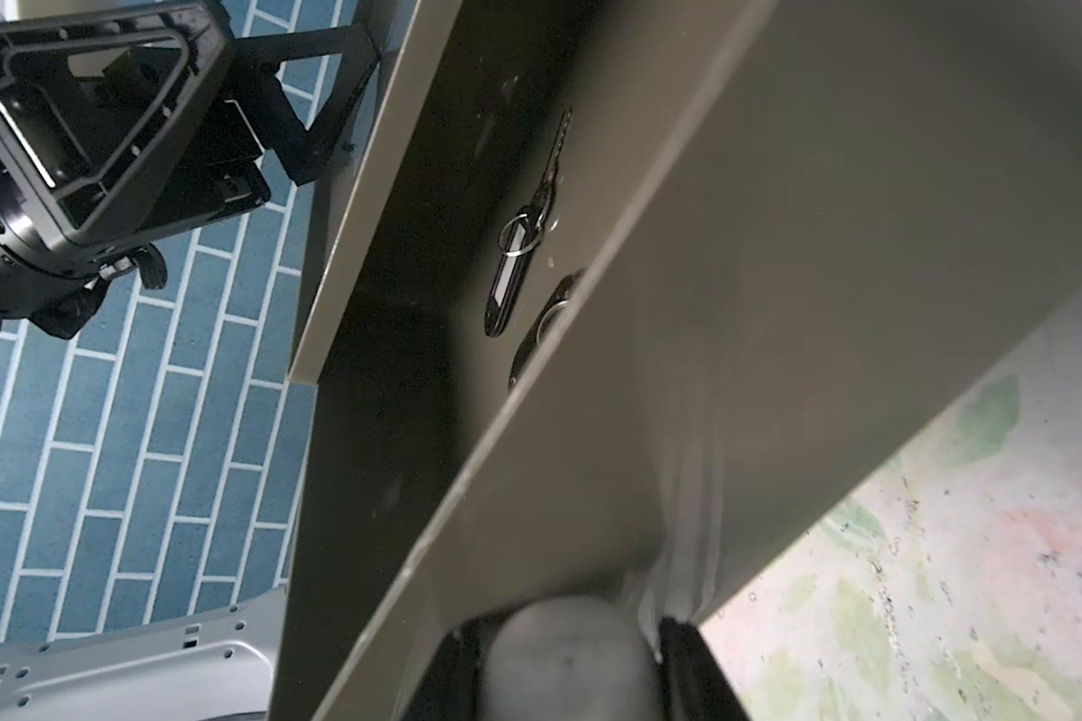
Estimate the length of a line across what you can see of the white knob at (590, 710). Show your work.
Actual size ≈ 2.4 cm
Opposite edges: (477, 710), (661, 710)
Size in pixels = 661 − 477 = 184 px
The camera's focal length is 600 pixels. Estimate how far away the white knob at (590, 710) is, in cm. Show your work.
Distance from the camera = focal length × actual size / size in pixels = 600 × 2.4 / 184 = 7.8 cm
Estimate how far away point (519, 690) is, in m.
0.078
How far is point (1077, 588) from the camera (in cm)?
18.6
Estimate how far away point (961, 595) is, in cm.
21.3
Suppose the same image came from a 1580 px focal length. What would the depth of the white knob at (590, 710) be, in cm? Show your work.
Distance from the camera = focal length × actual size / size in pixels = 1580 × 2.4 / 184 = 20.6 cm
